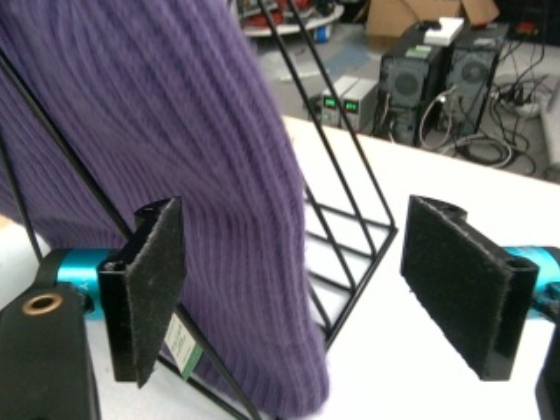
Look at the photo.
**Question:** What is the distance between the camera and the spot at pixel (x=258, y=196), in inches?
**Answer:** approx. 4.4 in

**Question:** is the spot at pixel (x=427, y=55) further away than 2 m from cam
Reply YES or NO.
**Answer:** NO

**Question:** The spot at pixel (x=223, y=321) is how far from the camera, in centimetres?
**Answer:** approx. 15.9 cm

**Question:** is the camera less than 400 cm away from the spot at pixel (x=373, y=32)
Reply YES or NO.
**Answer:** YES

